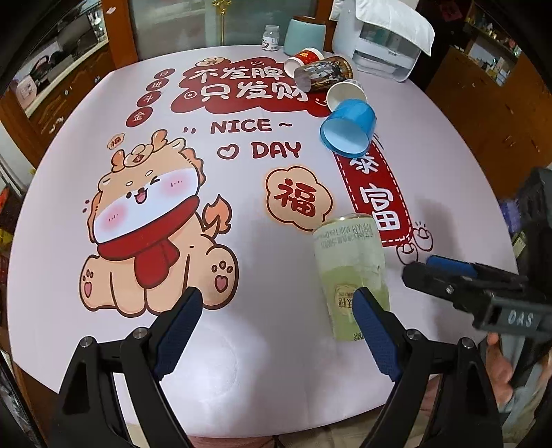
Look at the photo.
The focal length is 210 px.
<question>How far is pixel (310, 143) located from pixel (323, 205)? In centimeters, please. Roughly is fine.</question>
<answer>Just about 11 centimeters.</answer>
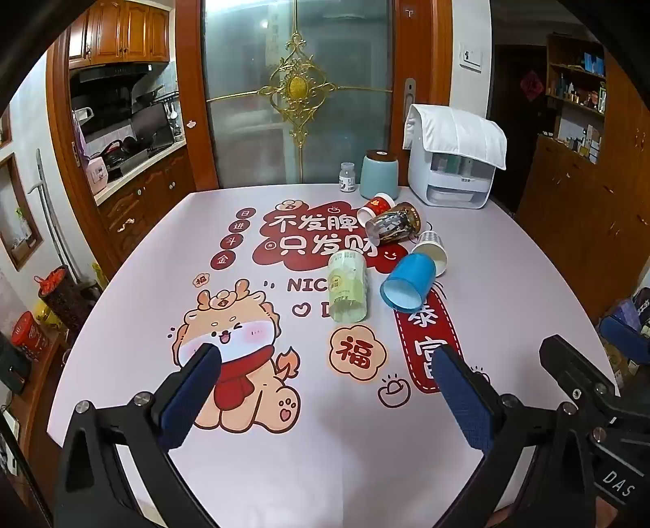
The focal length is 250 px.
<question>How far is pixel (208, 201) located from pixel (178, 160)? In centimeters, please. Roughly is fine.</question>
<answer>Just about 154 centimeters.</answer>
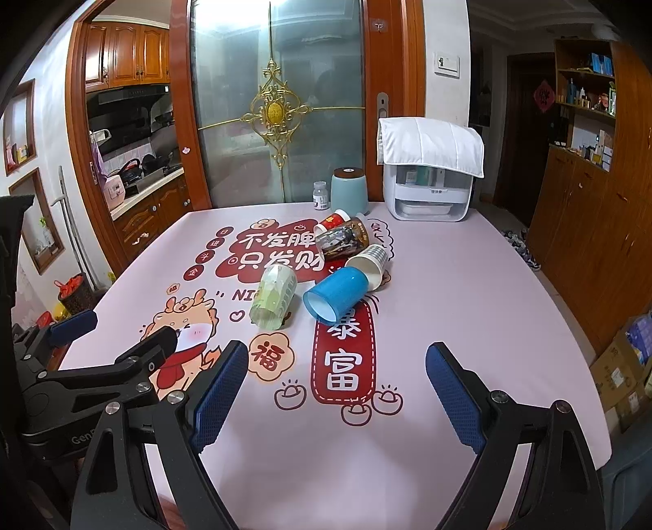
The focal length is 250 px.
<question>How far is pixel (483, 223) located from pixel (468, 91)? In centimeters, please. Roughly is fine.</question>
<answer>Just about 46 centimeters.</answer>
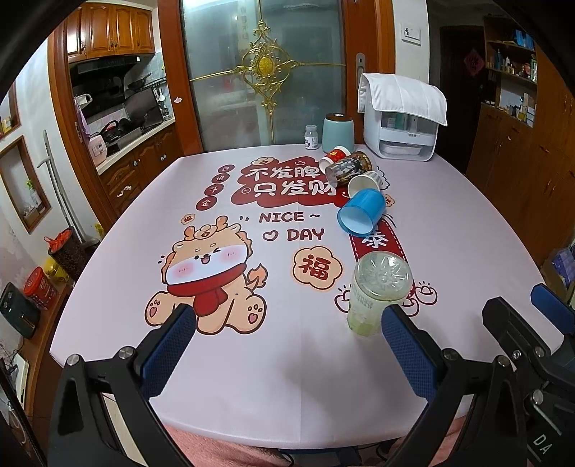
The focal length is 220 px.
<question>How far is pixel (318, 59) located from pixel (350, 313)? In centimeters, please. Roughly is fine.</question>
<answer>Just about 85 centimeters.</answer>
